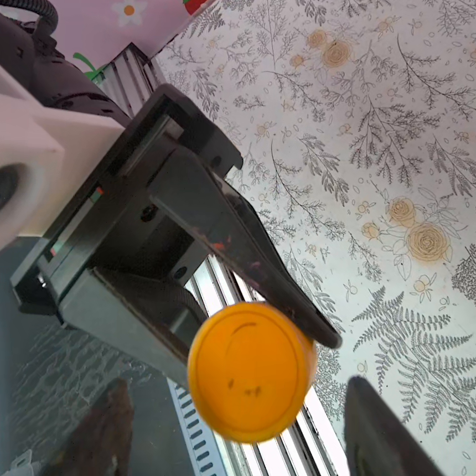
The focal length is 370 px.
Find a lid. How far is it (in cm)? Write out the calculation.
Position in the image: (250, 372)
Opposite edges: (195, 336), (301, 407)
Apparent span = √((301 − 195)² + (407 − 336)²) = 128 px
Actual span ≈ 3.3 cm
Depth = focal length × actual span / apparent span = 370 × 3.3 / 128 = 9.5 cm
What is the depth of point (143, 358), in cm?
12.6
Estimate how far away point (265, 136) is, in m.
0.53
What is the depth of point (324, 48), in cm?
52.1
